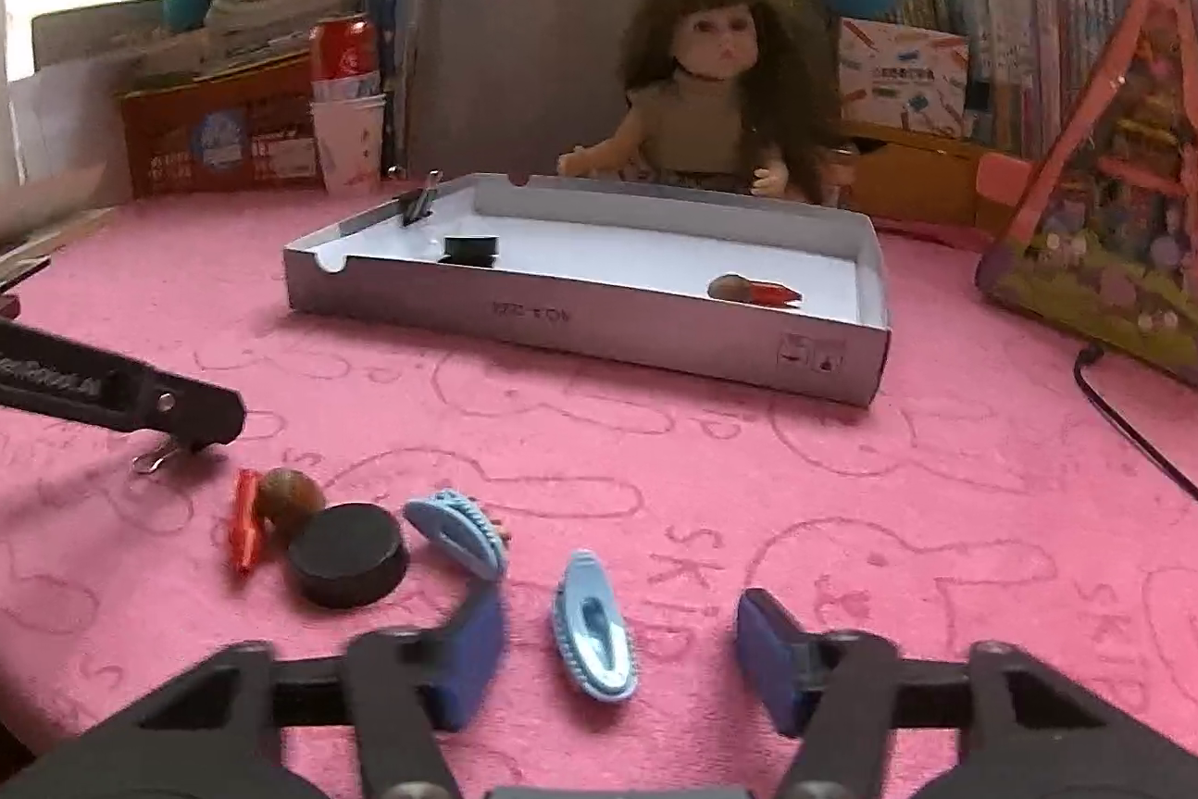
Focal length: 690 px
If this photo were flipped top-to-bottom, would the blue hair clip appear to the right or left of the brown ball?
right
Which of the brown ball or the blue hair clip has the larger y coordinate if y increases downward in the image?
the blue hair clip
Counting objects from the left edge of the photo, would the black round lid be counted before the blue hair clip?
yes
